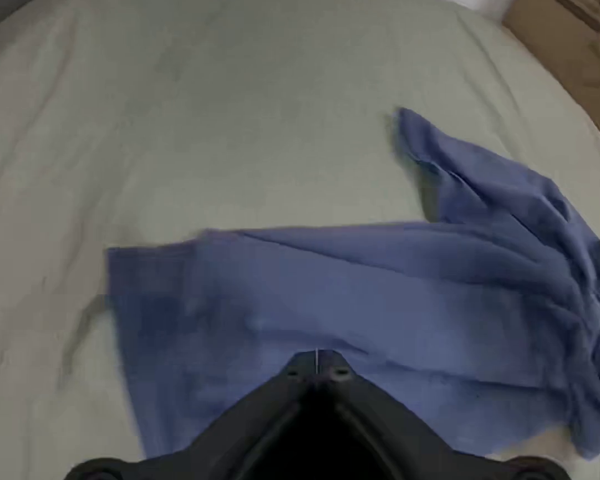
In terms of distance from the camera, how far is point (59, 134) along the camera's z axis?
0.747 feet

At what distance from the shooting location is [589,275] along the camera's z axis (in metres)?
0.225

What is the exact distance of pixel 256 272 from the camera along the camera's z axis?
18.5 centimetres

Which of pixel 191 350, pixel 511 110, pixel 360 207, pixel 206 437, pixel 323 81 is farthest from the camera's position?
pixel 511 110

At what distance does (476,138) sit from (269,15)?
0.345 m

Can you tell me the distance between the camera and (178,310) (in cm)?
17.1

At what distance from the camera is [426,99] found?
0.338m

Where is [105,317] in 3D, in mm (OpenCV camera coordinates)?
(-119, 48, 167)

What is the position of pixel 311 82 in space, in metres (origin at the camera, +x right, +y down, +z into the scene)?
(0.011, -0.169, 0.311)

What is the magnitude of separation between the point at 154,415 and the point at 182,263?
0.091 metres

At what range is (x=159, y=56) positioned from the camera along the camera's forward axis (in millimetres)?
305

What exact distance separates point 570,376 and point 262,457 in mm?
264

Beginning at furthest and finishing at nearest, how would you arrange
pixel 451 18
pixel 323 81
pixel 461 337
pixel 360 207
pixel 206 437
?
1. pixel 451 18
2. pixel 323 81
3. pixel 360 207
4. pixel 461 337
5. pixel 206 437

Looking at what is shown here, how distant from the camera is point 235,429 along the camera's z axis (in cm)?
6.7

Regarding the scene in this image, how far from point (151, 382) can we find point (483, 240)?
10.03 inches

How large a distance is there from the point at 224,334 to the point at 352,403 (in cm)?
10.9

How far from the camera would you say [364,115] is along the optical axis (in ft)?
0.976

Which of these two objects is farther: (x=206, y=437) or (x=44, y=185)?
(x=44, y=185)

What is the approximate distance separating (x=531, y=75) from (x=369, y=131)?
0.575 m

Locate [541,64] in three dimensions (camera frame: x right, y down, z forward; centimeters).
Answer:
(67.5, -48.8, 61.7)

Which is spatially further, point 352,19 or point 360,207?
point 352,19

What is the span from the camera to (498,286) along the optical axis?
21.8 centimetres

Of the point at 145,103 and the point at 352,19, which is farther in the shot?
the point at 352,19
